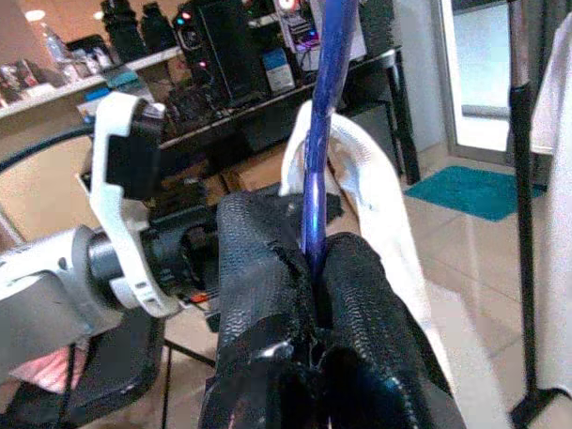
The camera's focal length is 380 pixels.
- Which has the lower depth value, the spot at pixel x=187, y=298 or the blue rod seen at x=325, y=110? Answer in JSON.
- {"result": "blue rod seen at x=325, y=110"}
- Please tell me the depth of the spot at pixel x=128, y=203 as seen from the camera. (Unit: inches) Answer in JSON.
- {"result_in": 7.3}
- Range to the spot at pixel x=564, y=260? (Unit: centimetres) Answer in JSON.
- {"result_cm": 72.5}
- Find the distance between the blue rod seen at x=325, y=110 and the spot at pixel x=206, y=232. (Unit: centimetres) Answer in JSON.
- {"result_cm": 14.3}
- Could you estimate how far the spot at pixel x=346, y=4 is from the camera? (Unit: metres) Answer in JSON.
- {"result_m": 0.064}
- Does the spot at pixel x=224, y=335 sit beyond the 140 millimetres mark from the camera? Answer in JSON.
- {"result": false}
